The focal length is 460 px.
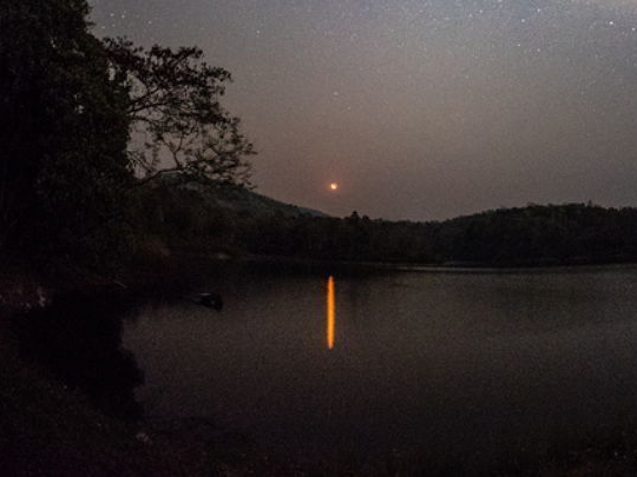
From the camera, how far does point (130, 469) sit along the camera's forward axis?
305 inches

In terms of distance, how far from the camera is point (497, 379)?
18.6 metres

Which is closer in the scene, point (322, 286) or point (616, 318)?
point (616, 318)

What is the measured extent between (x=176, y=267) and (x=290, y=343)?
45090 millimetres

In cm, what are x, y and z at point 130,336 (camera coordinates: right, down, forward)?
(-920, 480, 2232)

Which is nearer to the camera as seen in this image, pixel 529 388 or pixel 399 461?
pixel 399 461

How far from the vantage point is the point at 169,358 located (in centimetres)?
1912

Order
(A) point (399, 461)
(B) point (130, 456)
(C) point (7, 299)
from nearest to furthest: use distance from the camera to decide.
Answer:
(B) point (130, 456), (A) point (399, 461), (C) point (7, 299)

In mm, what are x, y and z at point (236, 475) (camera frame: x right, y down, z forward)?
(-1573, 4540, 8774)

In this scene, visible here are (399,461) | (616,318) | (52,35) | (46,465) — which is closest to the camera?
(46,465)

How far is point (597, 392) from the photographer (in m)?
17.4

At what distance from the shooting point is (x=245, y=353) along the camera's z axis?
68.7 feet

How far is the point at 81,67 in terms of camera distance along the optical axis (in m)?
18.3

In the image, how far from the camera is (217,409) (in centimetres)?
1406

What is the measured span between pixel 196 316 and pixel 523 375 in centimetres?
1901

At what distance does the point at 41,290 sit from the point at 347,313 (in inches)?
810

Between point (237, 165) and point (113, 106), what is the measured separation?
1082cm

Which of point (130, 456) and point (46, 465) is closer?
point (46, 465)

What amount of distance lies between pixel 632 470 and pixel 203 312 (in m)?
25.8

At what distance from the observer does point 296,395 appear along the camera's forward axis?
15892 mm

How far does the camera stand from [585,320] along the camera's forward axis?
3298cm

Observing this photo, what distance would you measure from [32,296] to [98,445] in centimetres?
1946

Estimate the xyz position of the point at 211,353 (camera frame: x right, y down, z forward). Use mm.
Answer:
(-4764, 5160, 20412)
